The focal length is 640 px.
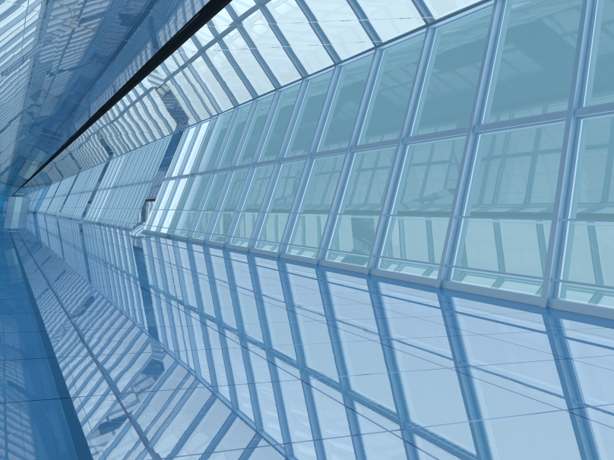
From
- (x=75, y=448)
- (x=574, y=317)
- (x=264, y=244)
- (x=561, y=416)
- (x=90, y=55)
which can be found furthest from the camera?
(x=264, y=244)

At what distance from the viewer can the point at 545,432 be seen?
3285 millimetres

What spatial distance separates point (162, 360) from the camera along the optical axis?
4.50m

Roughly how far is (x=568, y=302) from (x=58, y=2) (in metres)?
8.11

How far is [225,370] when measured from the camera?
14.0 feet

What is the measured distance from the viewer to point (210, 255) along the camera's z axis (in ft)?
49.1

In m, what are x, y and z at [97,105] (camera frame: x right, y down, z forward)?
(-5.79, -3.29, 17.83)

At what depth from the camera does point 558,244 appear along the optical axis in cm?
785

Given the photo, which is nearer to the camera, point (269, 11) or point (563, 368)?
point (563, 368)

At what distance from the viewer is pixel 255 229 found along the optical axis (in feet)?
55.6

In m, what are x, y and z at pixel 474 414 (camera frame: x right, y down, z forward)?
(0.80, 0.83, 3.52)

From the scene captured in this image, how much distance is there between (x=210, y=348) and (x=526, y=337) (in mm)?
2582

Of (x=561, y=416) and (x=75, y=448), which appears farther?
(x=561, y=416)

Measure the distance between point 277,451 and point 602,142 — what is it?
5410 cm

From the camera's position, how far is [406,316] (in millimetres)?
6690

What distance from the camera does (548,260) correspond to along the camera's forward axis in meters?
7.80

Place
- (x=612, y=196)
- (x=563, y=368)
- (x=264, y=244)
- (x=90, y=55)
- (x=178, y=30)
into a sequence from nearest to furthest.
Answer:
1. (x=563, y=368)
2. (x=178, y=30)
3. (x=90, y=55)
4. (x=264, y=244)
5. (x=612, y=196)

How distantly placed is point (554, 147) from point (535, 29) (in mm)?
9469

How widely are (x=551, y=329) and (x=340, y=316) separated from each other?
6.15 ft

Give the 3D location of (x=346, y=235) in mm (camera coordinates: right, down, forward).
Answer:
(2114, 246, 36782)

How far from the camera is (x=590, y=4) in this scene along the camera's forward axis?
321 inches

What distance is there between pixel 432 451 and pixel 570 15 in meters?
55.1

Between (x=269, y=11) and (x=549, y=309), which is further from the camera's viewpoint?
(x=269, y=11)
